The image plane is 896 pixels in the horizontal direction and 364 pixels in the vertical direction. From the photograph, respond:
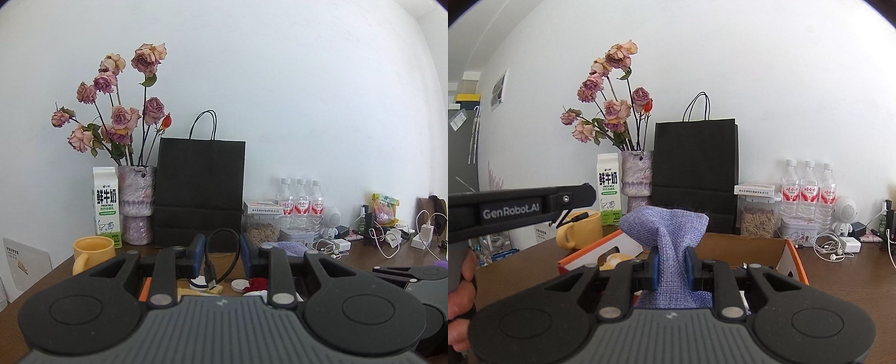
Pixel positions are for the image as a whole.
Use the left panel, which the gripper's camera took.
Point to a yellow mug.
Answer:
(93, 249)

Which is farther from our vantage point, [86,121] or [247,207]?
[86,121]

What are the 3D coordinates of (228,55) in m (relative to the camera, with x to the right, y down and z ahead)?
(0.019, -0.491, 0.671)

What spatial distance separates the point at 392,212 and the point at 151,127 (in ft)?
3.597

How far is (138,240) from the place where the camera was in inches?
23.16

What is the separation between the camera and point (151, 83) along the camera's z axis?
418 mm

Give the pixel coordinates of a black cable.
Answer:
[221,252]

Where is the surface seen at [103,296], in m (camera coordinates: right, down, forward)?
(-0.040, 0.036, 0.054)

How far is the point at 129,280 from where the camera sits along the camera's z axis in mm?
72

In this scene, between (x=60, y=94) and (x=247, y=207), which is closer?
(x=247, y=207)

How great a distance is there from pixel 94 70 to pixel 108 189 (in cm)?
52.8

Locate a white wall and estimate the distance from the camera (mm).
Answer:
(280, 84), 696 mm

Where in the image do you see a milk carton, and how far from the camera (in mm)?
(106,201), 513 mm

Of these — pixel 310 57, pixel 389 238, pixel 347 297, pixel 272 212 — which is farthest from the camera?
pixel 310 57

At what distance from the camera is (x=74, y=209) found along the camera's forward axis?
66.3 centimetres

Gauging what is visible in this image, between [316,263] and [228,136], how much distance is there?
648 millimetres

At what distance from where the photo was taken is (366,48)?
711mm

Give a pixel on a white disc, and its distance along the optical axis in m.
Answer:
(239, 285), 0.390 m

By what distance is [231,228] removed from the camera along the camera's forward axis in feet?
1.973

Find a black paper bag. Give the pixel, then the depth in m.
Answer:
(200, 191), 0.593 m

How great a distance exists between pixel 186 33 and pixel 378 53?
3.263 ft

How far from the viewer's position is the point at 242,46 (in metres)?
0.672

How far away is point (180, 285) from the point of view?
0.389 meters
